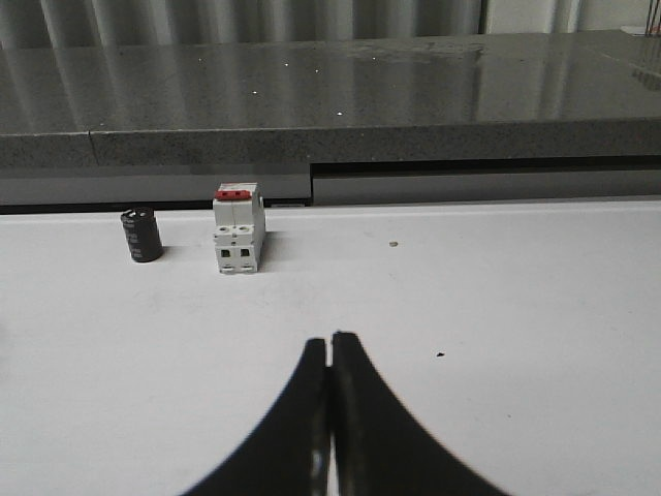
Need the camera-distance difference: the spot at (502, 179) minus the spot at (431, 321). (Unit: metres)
Subtracting the depth of the spot at (431, 321) from that of the spot at (502, 179) gives 0.184 m.
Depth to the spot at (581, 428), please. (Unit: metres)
The image puts the spot at (581, 428) at a depth of 0.309 m.
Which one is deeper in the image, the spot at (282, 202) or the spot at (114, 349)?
Of the spot at (114, 349) and the spot at (282, 202), the more remote from the camera is the spot at (282, 202).
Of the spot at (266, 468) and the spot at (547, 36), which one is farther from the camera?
From the camera's viewpoint, the farther of the spot at (547, 36) and the spot at (266, 468) is the spot at (547, 36).
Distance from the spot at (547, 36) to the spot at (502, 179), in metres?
distance from the spot at (502, 179) to the spot at (547, 36) is roughly 0.613 m
